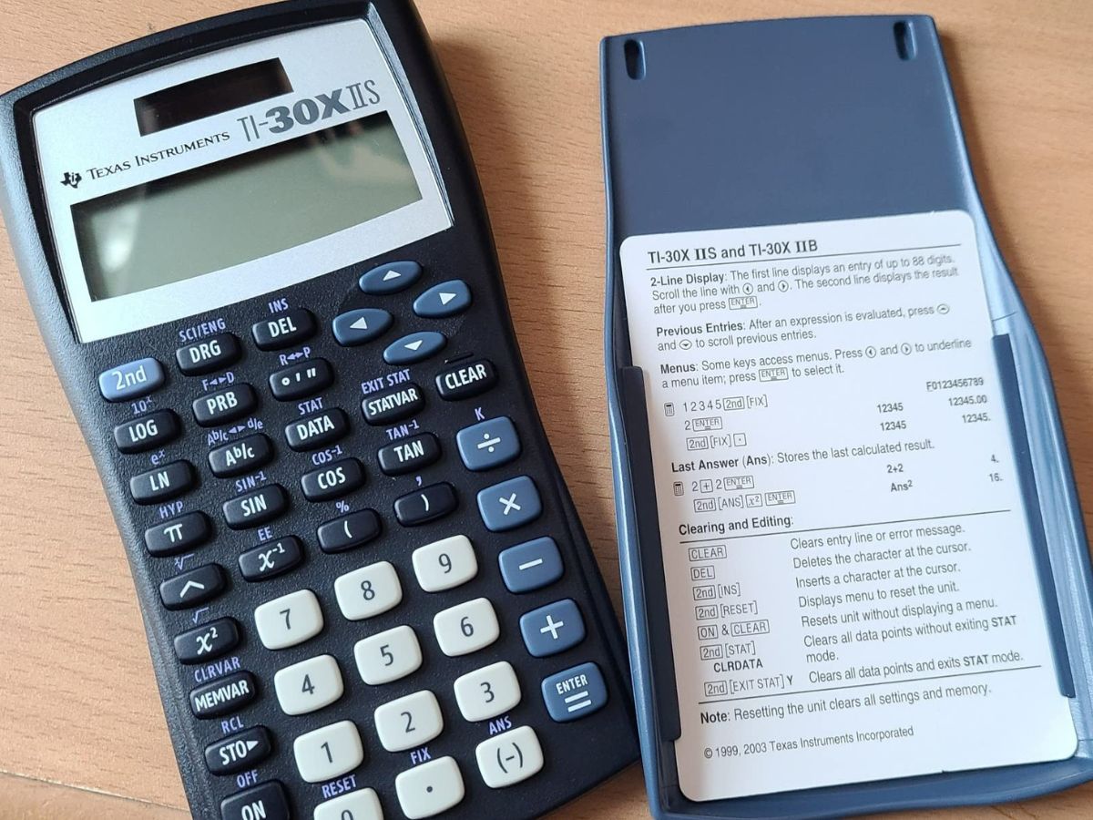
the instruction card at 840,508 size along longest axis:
4.0 in.
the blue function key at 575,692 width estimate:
0.4 in.
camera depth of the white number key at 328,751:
9.9 in.
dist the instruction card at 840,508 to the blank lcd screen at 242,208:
4.9 in.
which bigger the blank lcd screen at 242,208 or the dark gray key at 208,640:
The blank lcd screen.
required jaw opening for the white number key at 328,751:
0.5 in.
